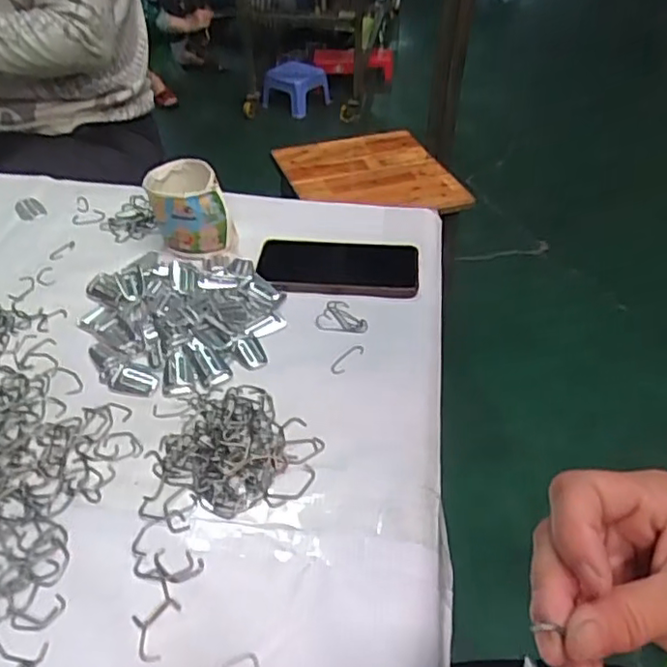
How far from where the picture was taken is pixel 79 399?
528mm

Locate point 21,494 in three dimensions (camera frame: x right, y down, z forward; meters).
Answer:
(-0.231, 0.119, 0.460)

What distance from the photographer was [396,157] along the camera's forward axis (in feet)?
4.028

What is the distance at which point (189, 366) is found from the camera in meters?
0.549

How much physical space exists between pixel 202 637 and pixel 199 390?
0.208 metres

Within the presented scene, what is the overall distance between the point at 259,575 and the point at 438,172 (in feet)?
2.965

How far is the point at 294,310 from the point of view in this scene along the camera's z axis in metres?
0.612

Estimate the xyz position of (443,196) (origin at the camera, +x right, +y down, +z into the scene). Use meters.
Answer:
(0.191, -0.238, 1.090)

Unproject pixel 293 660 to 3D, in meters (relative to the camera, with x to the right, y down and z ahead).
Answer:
(-0.024, 0.198, 0.375)

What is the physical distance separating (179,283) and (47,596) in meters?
0.311

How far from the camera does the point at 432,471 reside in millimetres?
478

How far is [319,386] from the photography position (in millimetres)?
541

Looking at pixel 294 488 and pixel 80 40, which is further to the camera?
pixel 80 40

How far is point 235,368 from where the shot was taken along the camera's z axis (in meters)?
0.552

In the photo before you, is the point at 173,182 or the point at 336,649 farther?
the point at 173,182

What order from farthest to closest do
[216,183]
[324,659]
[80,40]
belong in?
[80,40] → [216,183] → [324,659]

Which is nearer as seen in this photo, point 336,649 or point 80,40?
point 336,649

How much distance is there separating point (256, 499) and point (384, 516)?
94 mm

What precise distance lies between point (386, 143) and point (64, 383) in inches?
34.88

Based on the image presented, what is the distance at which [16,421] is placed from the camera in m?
0.509

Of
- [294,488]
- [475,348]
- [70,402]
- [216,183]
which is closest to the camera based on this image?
[294,488]

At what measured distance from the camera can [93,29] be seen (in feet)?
2.772

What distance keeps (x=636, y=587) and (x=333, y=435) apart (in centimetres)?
29.5
